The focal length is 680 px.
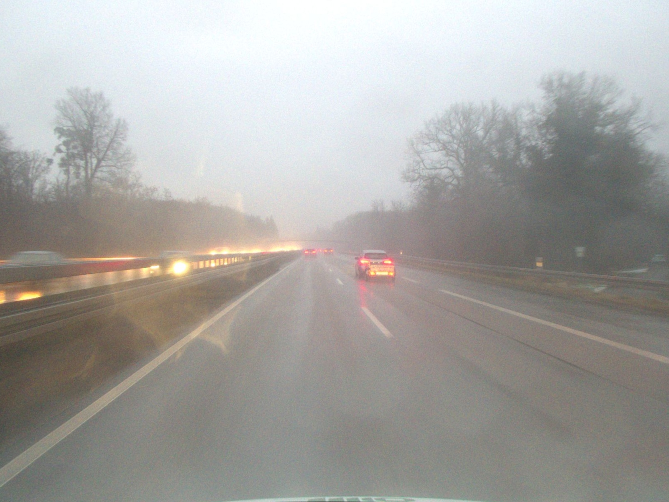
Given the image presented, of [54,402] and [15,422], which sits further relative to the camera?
[54,402]

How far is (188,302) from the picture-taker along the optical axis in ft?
55.7

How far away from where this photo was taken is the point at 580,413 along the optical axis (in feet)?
21.7

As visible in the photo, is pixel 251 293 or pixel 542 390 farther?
pixel 251 293

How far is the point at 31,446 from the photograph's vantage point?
5.17 m

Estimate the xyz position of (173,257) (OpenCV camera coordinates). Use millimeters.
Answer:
(-8620, 350, 35944)

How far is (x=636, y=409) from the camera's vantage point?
670 centimetres

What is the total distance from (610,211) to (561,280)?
4602 cm

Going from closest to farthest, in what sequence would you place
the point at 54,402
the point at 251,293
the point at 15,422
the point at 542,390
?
the point at 15,422 → the point at 54,402 → the point at 542,390 → the point at 251,293

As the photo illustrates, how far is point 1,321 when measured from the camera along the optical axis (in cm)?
802

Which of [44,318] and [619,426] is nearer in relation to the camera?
[619,426]

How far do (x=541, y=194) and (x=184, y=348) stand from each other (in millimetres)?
54551

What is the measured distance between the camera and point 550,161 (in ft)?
203

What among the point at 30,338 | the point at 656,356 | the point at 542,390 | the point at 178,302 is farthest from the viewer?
the point at 178,302

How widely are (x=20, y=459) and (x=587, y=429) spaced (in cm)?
463

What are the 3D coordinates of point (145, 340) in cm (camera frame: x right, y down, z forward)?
(-295, 134, 1053)

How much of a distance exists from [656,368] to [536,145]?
2144 inches

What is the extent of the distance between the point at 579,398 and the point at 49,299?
22.0 feet

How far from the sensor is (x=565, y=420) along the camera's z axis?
6.28 m

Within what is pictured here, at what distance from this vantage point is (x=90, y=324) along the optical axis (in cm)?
1263

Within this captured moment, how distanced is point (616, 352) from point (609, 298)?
12539 mm

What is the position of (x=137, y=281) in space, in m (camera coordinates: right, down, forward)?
(-4.29, 0.63, 14.66)

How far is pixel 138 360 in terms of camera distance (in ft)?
30.0
